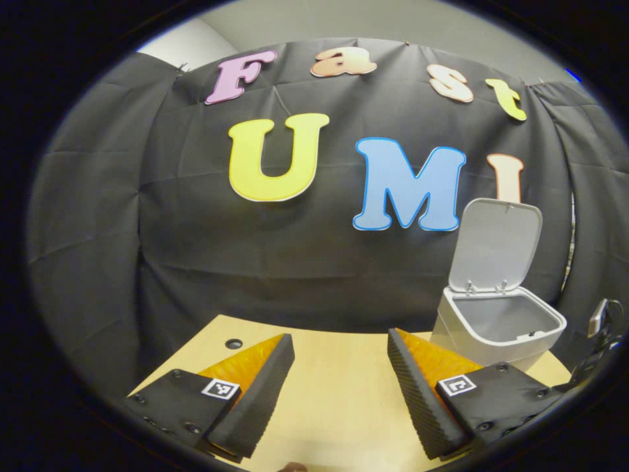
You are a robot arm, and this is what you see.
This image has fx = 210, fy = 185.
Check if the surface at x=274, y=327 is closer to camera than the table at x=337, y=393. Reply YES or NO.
NO.
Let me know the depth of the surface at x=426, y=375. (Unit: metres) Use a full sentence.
In camera coordinates, the surface at x=426, y=375 has a depth of 0.069 metres.
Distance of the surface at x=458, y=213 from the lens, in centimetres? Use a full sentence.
The surface at x=458, y=213 appears at a camera distance of 60.9 centimetres.
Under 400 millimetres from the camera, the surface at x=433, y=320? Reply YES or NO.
NO.
